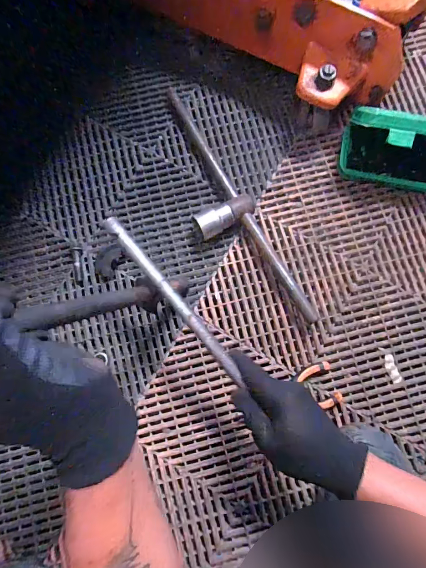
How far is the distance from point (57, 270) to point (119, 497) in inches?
16.60

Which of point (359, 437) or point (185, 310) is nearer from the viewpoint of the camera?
point (185, 310)

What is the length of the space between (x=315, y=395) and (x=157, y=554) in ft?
1.142

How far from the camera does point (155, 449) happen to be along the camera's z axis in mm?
494

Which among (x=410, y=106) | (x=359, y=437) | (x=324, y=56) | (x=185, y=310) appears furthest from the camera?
(x=410, y=106)

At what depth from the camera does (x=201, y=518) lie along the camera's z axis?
47.6 cm

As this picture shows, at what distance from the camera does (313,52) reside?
1.699 ft

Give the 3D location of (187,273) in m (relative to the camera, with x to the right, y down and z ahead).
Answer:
(-0.041, -0.017, 0.546)

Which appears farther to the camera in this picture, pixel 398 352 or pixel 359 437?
pixel 398 352

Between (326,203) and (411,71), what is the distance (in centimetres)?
29.5

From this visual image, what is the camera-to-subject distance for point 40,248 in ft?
1.815

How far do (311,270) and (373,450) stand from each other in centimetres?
26.4

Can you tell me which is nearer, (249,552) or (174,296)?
(174,296)

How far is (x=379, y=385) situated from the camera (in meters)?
0.513

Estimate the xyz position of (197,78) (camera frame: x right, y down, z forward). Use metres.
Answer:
(-0.028, -0.367, 0.605)

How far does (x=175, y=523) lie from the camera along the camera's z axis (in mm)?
471

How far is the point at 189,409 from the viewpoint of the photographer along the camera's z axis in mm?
506

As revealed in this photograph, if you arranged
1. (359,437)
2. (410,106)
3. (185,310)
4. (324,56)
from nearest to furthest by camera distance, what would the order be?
(185,310)
(359,437)
(324,56)
(410,106)

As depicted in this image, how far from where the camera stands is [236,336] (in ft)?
1.719

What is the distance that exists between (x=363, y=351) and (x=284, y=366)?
125 millimetres

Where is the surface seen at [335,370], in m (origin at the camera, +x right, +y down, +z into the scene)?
(0.188, 0.133, 0.518)

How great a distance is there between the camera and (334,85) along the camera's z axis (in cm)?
50.6

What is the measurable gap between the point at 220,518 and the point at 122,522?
0.335 metres
